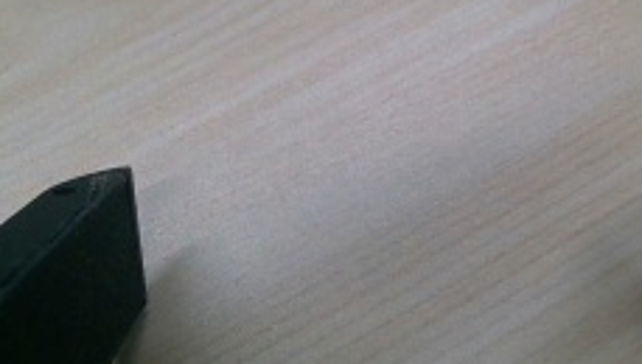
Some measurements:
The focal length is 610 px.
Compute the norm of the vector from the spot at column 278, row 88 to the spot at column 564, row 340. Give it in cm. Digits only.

6.9

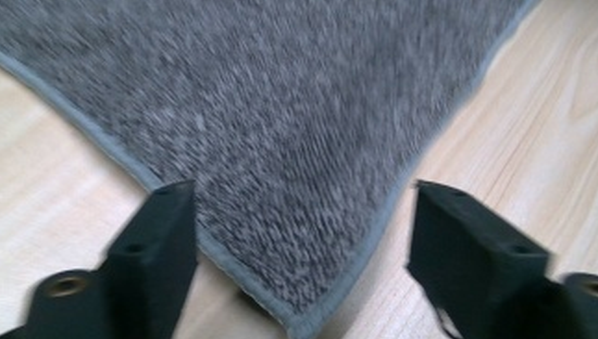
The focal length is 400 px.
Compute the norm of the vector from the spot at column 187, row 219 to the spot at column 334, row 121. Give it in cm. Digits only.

9.3

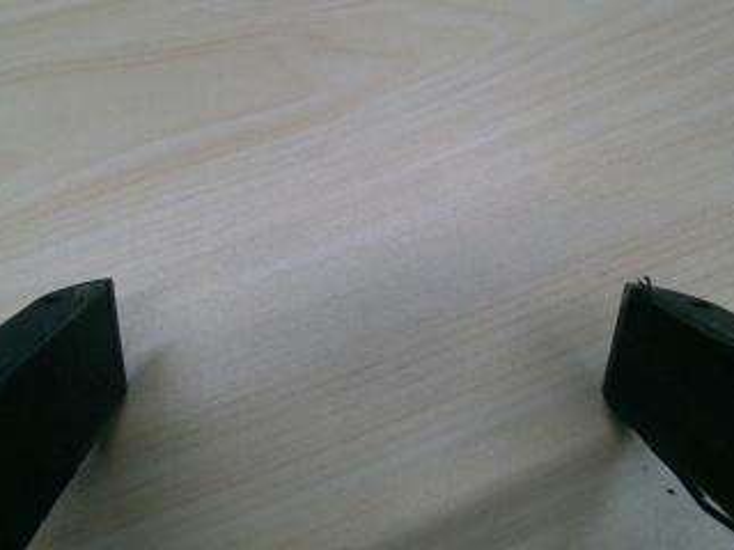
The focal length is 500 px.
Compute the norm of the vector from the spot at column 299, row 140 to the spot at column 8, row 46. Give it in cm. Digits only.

9.3

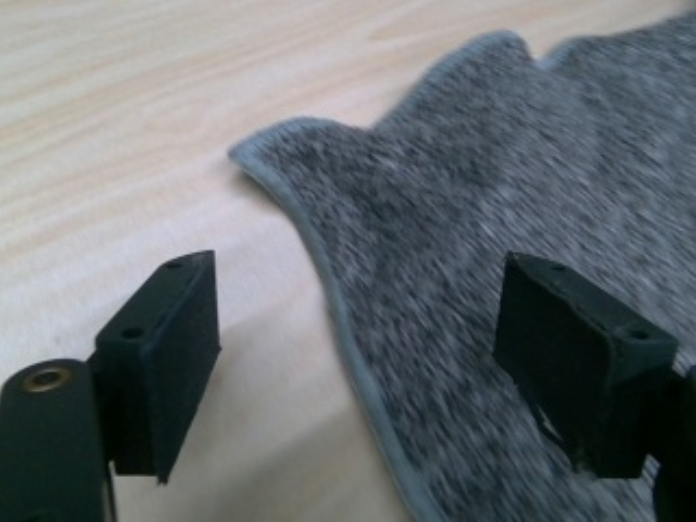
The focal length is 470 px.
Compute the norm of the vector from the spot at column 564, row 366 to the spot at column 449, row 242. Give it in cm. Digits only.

5.5

